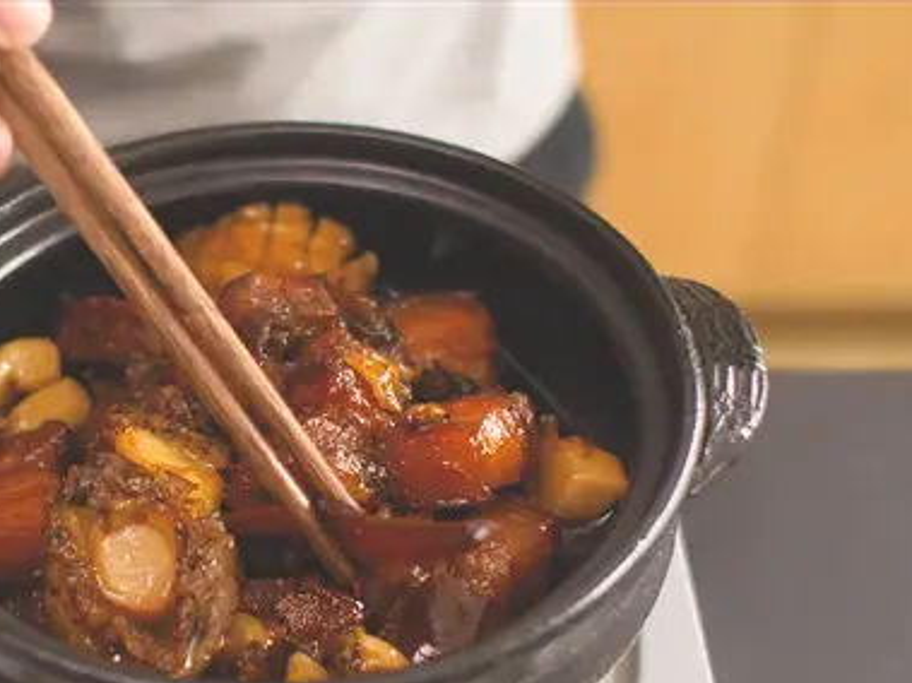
- What's the distance from my viewpoint to the wooden chopsticks? Reply in plain English.
- The z-distance from the camera to the wooden chopsticks is 0.698 meters.
- How far into the scene is the surface at (287,61), counting from the camera? Reply in plain English.
- The distance between the camera and the surface at (287,61) comes out to 0.927 meters.
- What's the straight distance from the surface at (287,61) over to the wooden chopsticks at pixel (167,292)? Reply in plain English.
- As the crow flies, the surface at (287,61) to the wooden chopsticks at pixel (167,292) is 0.250 meters.
- Would the surface at (22,371) be more than 1.8 meters from the camera in this shot? True or false?
- False
